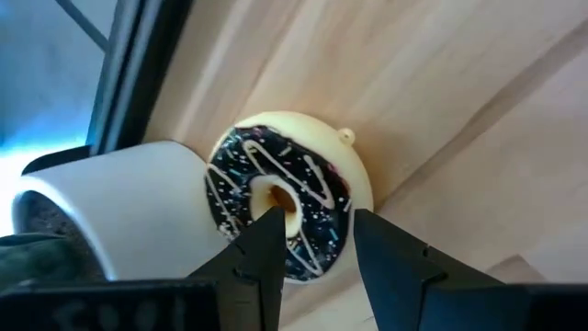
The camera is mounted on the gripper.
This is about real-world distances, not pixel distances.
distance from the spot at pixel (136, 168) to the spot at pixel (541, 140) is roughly 0.18 meters
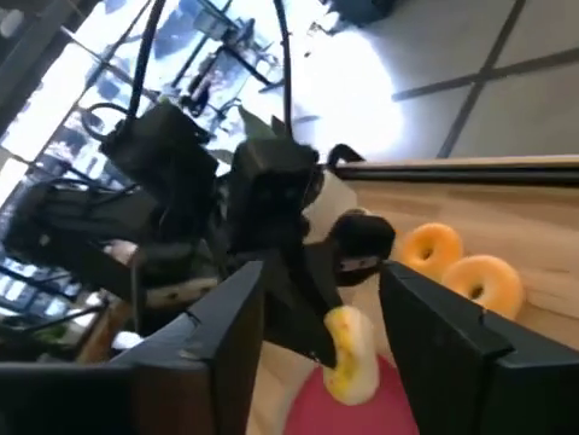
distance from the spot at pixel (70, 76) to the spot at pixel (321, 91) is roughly 2.48 meters
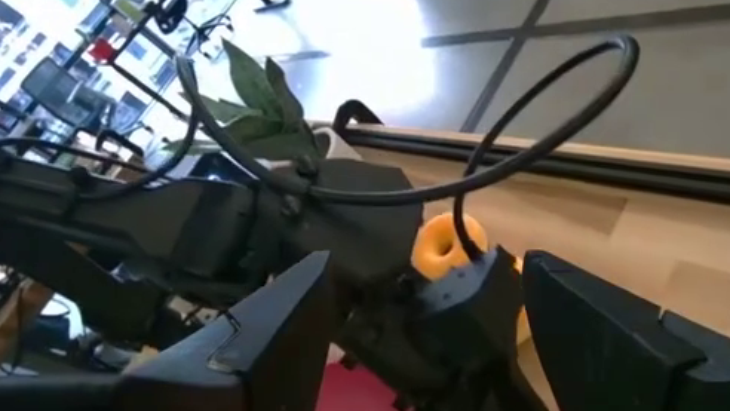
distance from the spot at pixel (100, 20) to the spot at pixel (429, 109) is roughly 3.05 meters
